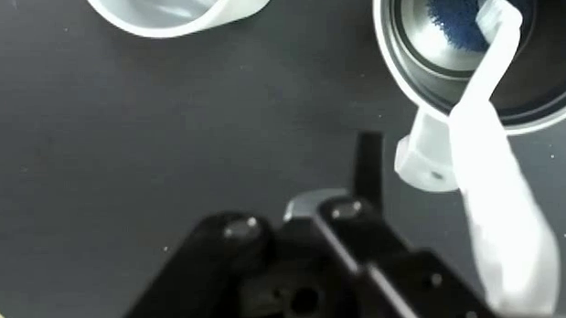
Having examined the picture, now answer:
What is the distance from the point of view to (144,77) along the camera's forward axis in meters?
0.480

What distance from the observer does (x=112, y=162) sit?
49.9 centimetres

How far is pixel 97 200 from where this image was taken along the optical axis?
20.01 inches

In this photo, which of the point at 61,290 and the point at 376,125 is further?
the point at 61,290

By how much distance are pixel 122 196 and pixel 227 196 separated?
7.5 cm

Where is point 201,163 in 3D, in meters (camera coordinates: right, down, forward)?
(-0.055, 0.002, 0.485)

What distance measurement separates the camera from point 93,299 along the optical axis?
52.6 cm

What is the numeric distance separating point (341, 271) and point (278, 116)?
14.01 inches

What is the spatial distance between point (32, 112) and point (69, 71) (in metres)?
0.041

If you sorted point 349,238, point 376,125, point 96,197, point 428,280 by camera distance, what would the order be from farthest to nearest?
1. point 96,197
2. point 376,125
3. point 349,238
4. point 428,280

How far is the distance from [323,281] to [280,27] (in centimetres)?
35.0

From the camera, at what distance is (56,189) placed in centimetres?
51.3

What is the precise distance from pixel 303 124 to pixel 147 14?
0.138m

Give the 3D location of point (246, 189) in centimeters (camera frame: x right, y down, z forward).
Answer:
(-2.4, 2.1, 48.3)

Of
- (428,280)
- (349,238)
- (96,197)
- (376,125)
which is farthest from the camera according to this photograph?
(96,197)

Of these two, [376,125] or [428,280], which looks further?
[376,125]

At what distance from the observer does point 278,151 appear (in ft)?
1.548

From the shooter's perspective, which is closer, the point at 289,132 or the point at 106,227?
the point at 289,132

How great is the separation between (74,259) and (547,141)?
346 millimetres

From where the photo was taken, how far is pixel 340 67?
1.472 ft

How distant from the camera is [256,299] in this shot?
11.5 centimetres

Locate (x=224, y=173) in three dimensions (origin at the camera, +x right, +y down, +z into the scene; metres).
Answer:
(-0.039, 0.009, 0.484)

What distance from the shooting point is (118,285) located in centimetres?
52.0
